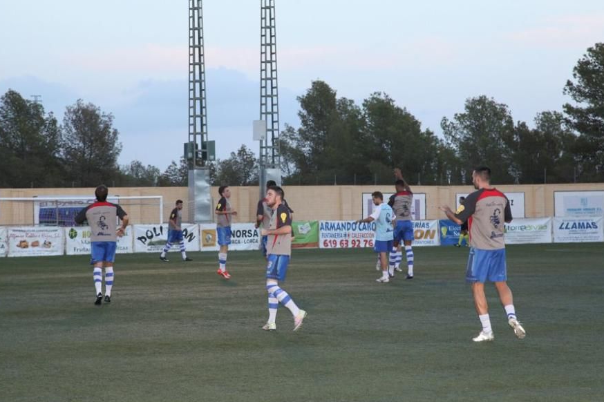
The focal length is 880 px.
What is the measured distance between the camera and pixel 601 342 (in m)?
10.8

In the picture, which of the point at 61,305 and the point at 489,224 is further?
the point at 61,305

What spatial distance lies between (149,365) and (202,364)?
58 cm

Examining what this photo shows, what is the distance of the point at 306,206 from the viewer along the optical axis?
57842 mm

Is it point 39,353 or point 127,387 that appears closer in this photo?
point 127,387

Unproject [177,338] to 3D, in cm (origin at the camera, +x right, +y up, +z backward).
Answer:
(-166, -182, -1168)

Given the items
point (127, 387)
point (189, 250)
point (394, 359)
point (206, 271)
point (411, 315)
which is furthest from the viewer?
point (189, 250)

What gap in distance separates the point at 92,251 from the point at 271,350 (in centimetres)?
676

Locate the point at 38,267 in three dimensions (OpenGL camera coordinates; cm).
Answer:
(-869, -220, -2900)

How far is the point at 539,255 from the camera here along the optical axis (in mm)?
32135

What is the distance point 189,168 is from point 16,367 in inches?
1758

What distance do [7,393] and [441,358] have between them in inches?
181

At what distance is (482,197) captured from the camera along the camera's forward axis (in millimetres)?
11224

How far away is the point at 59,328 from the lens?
12.8 m

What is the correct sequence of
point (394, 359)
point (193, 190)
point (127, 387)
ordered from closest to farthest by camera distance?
point (127, 387) → point (394, 359) → point (193, 190)

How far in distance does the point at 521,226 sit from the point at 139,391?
125 ft

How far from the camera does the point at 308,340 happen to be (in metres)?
11.3

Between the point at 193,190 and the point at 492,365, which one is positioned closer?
the point at 492,365

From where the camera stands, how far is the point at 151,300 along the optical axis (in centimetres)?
1708

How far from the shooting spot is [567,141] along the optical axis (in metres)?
75.9

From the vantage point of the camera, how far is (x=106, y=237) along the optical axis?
1620 cm

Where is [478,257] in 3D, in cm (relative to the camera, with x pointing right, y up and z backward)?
(226, -73, -1124)

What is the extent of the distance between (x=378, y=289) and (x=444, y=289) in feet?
4.59
